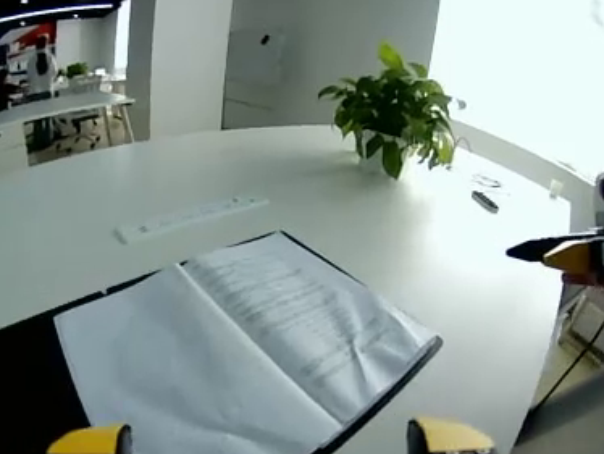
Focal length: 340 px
1. What's the z-distance of point x=96, y=18 from the camera?
499.2 cm
2. Which of point x=34, y=138 and point x=390, y=199 is at the greater distance from the camera?
point x=34, y=138
3. What is the distance between the camera and point x=365, y=307?
41.5 cm
4. Find which of point x=217, y=241 and point x=485, y=115 lies farther from the camera.
point x=485, y=115
5. Estimate depth: point x=525, y=328.
43.7 cm
6. Measure the straight-line distance from point x=525, y=328 to point x=365, y=307.
28.2 cm
7. Taking depth into account, what's the distance between point x=390, y=199 and point x=485, y=115?
187.7 cm
